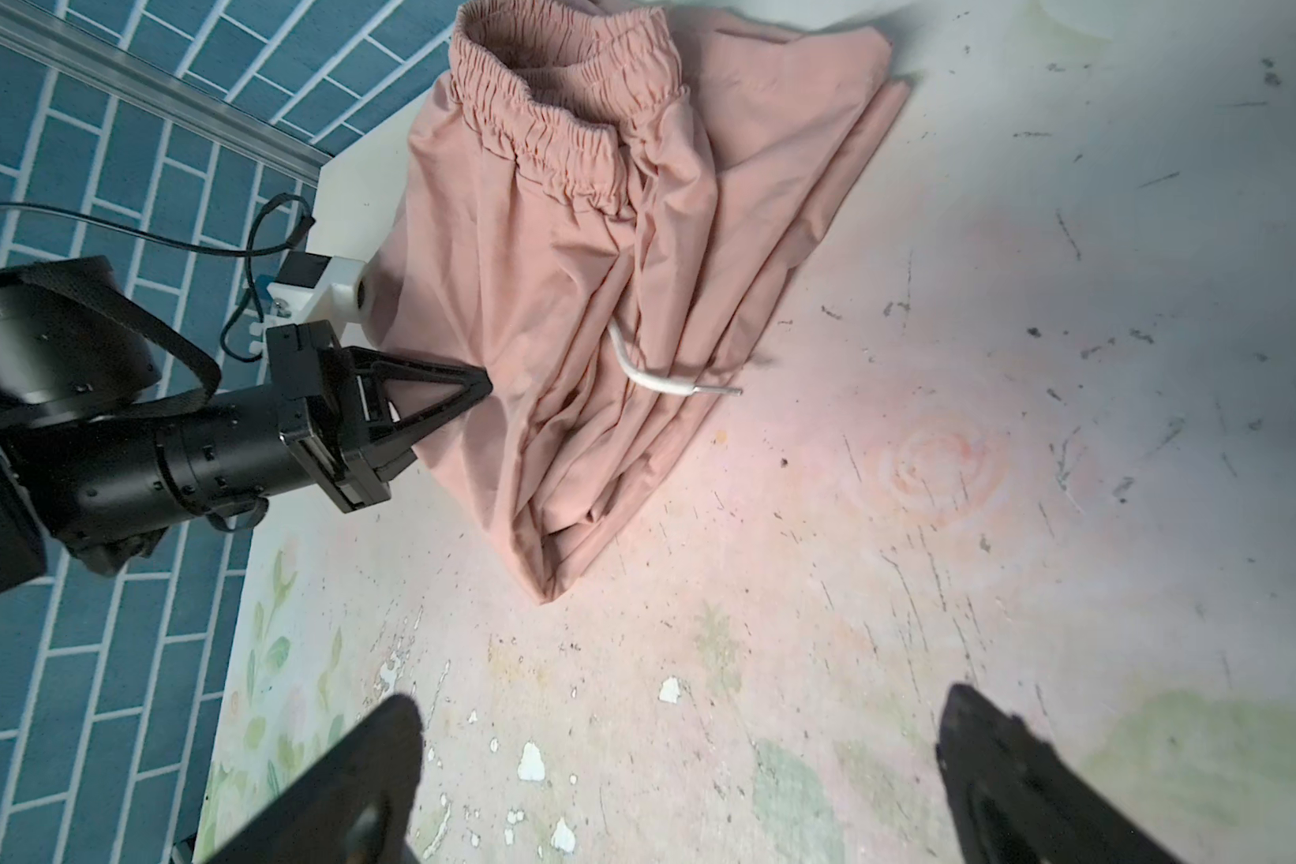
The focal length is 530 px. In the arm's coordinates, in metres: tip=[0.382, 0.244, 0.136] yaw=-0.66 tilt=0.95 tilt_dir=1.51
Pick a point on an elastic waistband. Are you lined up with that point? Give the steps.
Elastic waistband: pixel (566, 76)
Going straight down, the gripper lands at: (880, 637)
Offset right in the image: about -0.106 m
Offset up in the image: about 0.243 m
Image right, in the arm's axes = (cos(yaw), sin(yaw)) = (cos(-0.66), sin(-0.66)) = (0.790, -0.613)
Image up, in the arm's axes = (-sin(yaw), cos(yaw)) = (0.613, 0.790)
Move = offset right * image right + offset up * image up = -0.106 * (0.790, -0.613) + 0.243 * (0.613, 0.790) = (0.065, 0.257) m
Goal = tip + move = (0.382, 0.244) + (0.065, 0.257) = (0.447, 0.501) m
Length of the move = sqrt(0.065^2 + 0.257^2) = 0.265 m
Lined up (within 0.02 m)? 0.265 >= 0.02, so no
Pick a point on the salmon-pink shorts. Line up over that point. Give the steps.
Salmon-pink shorts: pixel (639, 148)
Going straight down, the gripper lands at: (880, 637)
Offset right in the image: about -0.076 m
Offset up in the image: about 0.203 m
Image right, in the arm's axes = (cos(yaw), sin(yaw)) = (cos(-0.66), sin(-0.66)) = (0.790, -0.613)
Image up, in the arm's axes = (-sin(yaw), cos(yaw)) = (0.613, 0.790)
Move = offset right * image right + offset up * image up = -0.076 * (0.790, -0.613) + 0.203 * (0.613, 0.790) = (0.064, 0.207) m
Goal = tip + move = (0.382, 0.244) + (0.064, 0.207) = (0.446, 0.451) m
Length of the move = sqrt(0.064^2 + 0.207^2) = 0.217 m
Lined up already (within 0.02 m)? 0.217 >= 0.02, so no
